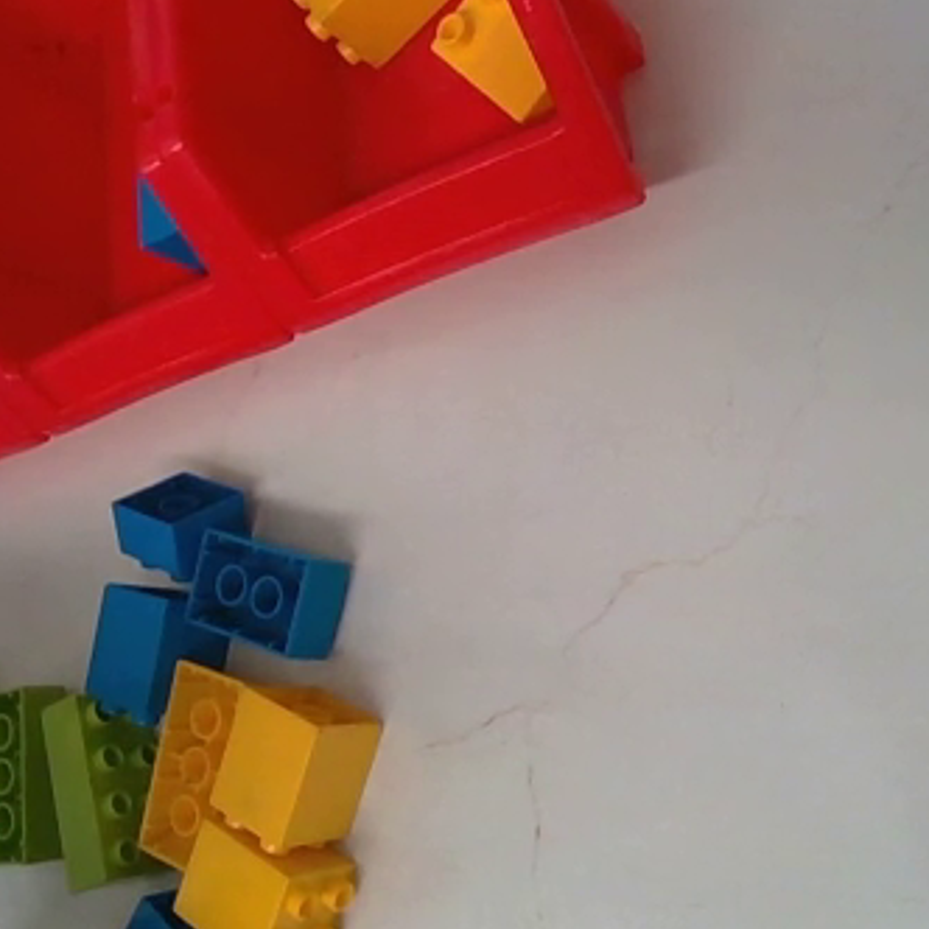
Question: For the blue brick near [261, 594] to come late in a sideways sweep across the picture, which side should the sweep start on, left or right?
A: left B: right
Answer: B

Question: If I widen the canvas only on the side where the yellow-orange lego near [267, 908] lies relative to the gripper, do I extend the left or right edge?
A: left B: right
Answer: A

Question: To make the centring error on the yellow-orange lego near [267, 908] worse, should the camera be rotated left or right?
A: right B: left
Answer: A

